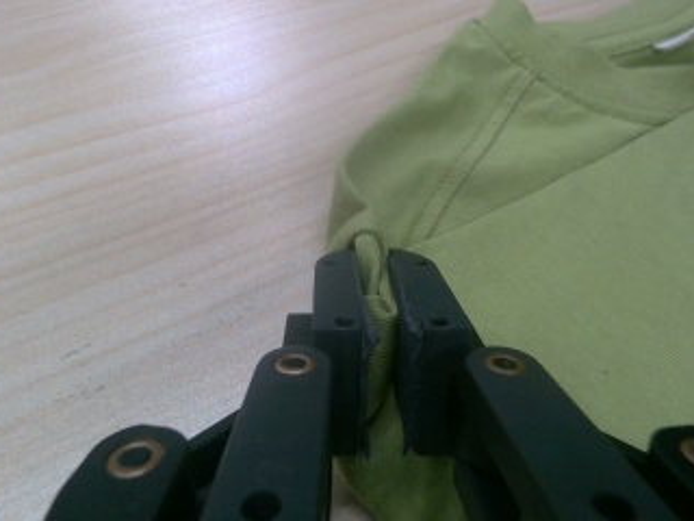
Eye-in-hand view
Query: camera to the T-shirt at (558,218) distance pls
Roughly is fine.
Result: The camera is 132 millimetres from the T-shirt at (558,218).
Query: The spot at (152,181): less than 200 millimetres from camera? Yes or no?
Result: Yes
Query: Tell me how far into the scene the spot at (261,148) sits, measured from the camera. Roughly is fine.
Result: Roughly 142 millimetres from the viewpoint.
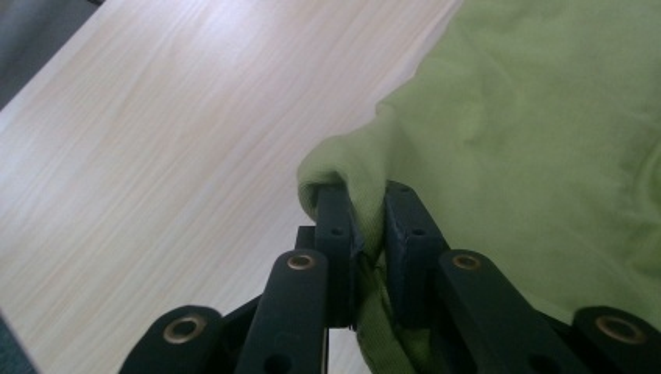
Query: camera to the green cloth at (530,133) distance pls
Roughly is fine.
Result: The camera is 202 millimetres from the green cloth at (530,133).
Query: The spot at (311,52): less than 200 millimetres from camera? Yes or no?
Result: No
Query: Tell me how far into the scene the spot at (501,119) sits, measured from the camera. Roughly is fine.
Result: Roughly 206 millimetres from the viewpoint.
